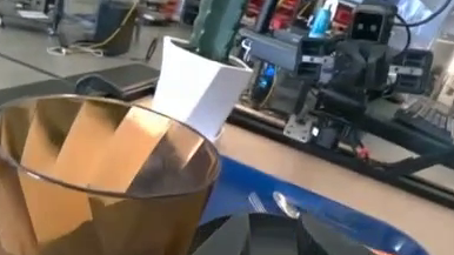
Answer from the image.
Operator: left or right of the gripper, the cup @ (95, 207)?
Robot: My answer: left.
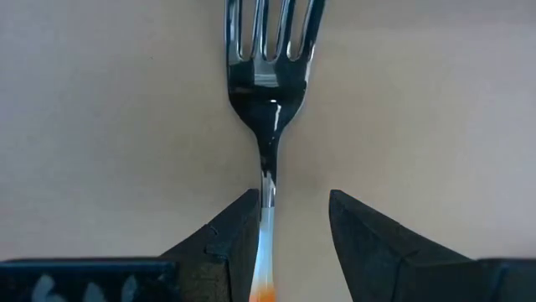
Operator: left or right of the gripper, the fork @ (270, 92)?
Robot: My answer: left.
